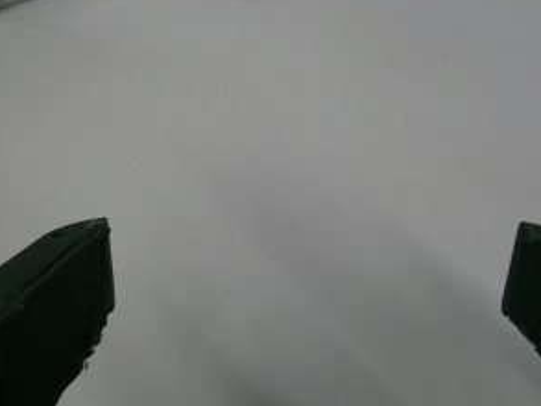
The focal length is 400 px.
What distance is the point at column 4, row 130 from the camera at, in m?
Roughly 0.210 metres
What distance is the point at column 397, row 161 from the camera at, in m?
Roughly 0.189 metres
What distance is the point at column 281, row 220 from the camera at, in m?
Roughly 0.170 metres
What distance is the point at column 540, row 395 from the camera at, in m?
Roughly 0.125 metres
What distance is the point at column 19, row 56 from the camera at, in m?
Roughly 0.253 metres
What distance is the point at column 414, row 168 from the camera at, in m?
Roughly 0.186 metres
